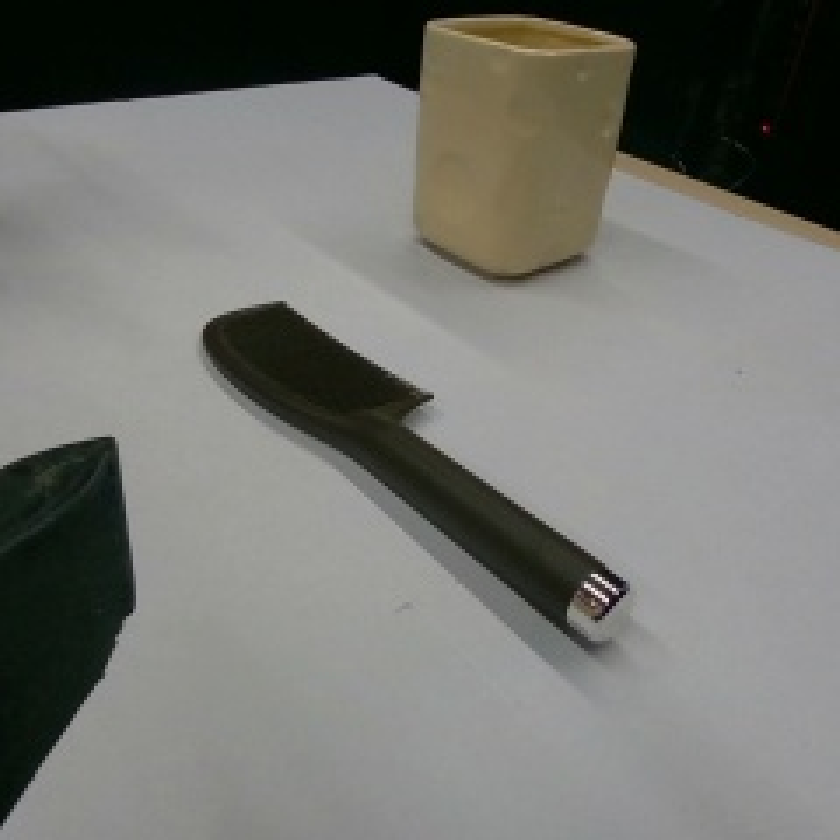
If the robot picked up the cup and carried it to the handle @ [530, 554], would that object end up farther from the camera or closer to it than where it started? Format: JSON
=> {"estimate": "closer"}
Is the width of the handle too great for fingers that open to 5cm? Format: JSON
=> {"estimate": false}
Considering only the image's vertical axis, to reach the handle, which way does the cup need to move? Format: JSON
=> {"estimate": "down"}
